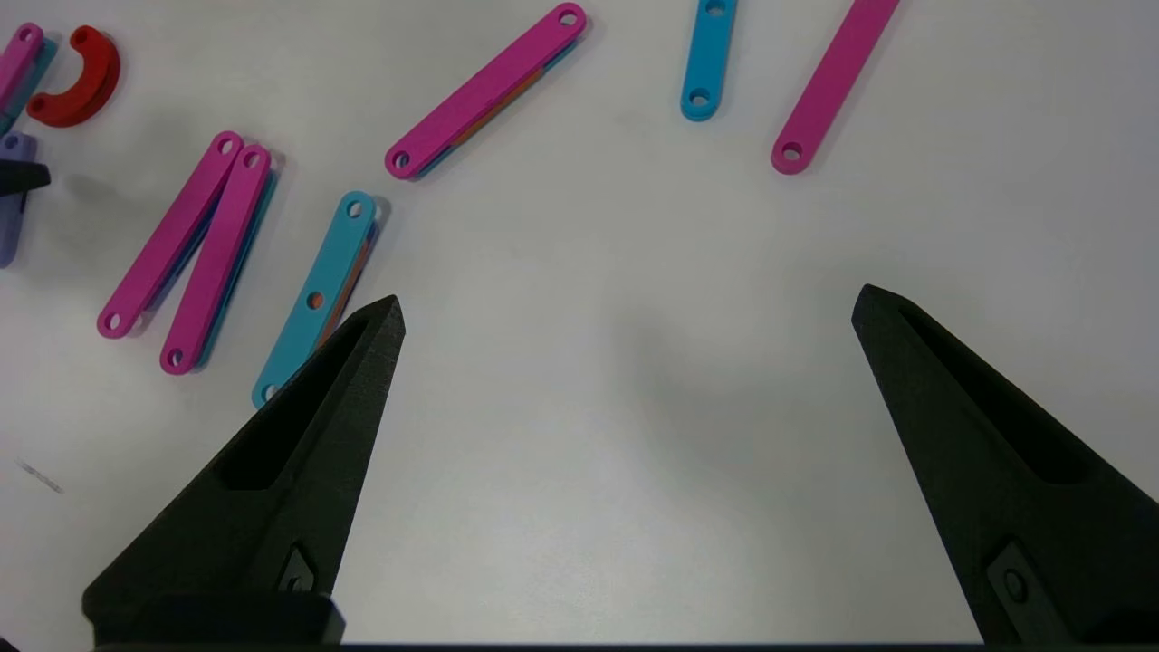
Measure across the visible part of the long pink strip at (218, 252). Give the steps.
Actual size ~ 12.8 cm
Opposite edges: (173, 373), (260, 146)
Size in the image = sqrt((260 - 173)**2 + (373 - 146)**2) = 243 px
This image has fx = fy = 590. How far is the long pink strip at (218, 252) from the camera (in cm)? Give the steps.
Depth = focal length * actual size / size in the image = 590 * 12.8 / 243 = 31.1 cm
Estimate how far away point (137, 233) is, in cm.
33.6
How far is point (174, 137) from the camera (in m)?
0.347
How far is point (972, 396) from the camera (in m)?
0.089
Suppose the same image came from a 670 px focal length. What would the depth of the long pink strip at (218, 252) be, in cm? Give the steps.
Depth = focal length * actual size / size in the image = 670 * 12.8 / 243 = 35.3 cm
